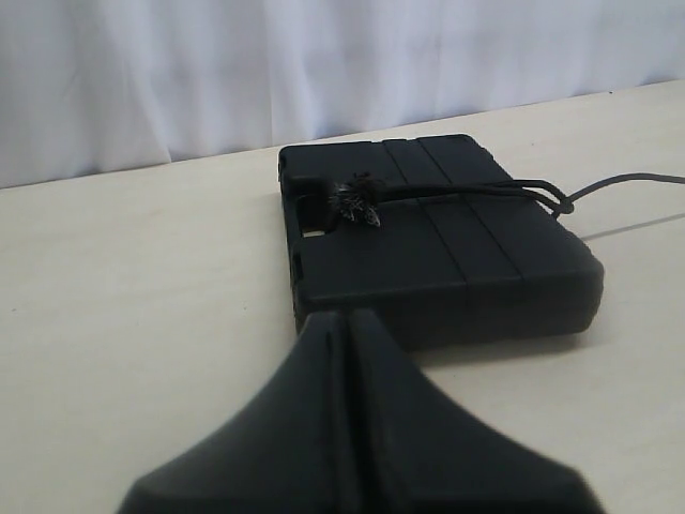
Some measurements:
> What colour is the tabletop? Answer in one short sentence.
The tabletop is a pale cream colour.
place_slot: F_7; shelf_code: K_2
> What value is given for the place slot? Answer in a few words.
F_7
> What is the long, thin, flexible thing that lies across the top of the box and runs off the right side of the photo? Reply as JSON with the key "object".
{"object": "cable"}
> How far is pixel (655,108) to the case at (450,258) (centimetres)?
roughly 61.1 cm
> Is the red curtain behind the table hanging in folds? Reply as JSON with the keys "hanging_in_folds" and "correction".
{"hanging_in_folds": true, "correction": "The curtain is white, not red."}
